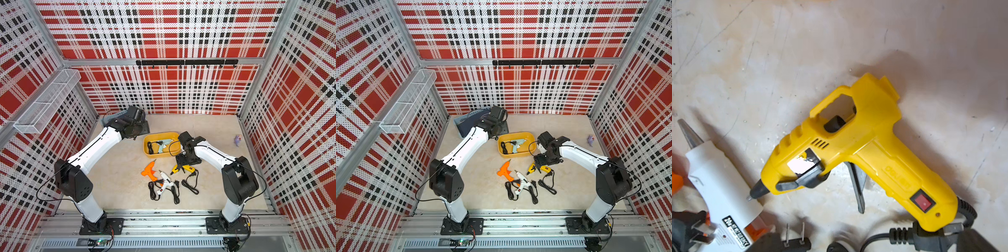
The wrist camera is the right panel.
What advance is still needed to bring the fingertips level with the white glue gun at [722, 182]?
I'd say 77 mm.

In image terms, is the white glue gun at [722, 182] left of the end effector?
Yes

